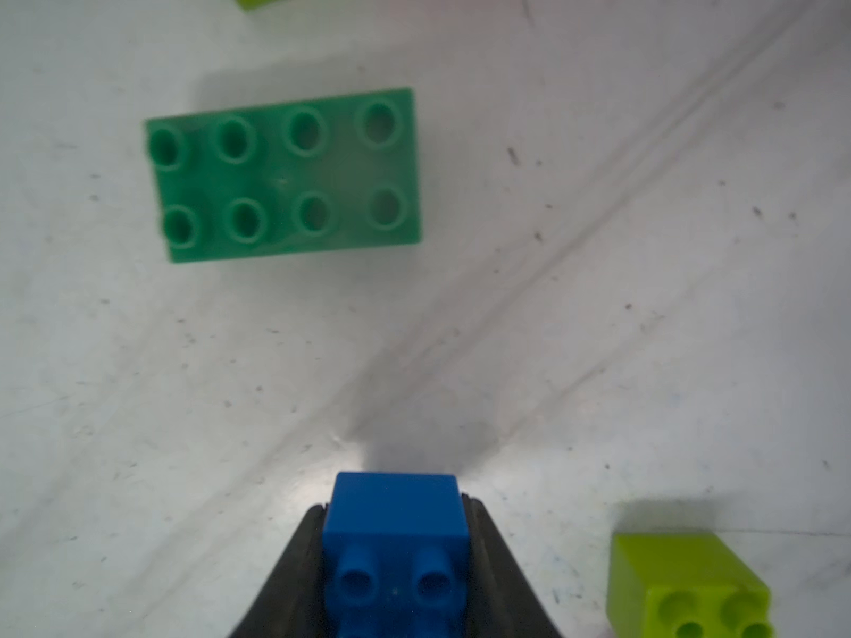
Question: Before grasping the dark green two-by-four brick at 284,174, should you move the gripper right?
Answer: No.

Question: how far the blue brick at 394,530 from gripper fingers
[centimeters] No need to be exact.
Answer: Approx. 2 cm.

Question: Starting from the current fingertip position, how should the arm move in the gripper frame to reach the lime brick at 687,585 in centimeters? No need to be exact.
Answer: Right: 8 cm, down: 2 cm, back: 0 cm.

Question: Along the hand's up/down axis, how far is the dark green two-by-four brick at 284,174 from the gripper's pointing line in centimeters? No need to be exact.
Answer: Up: 8 cm.

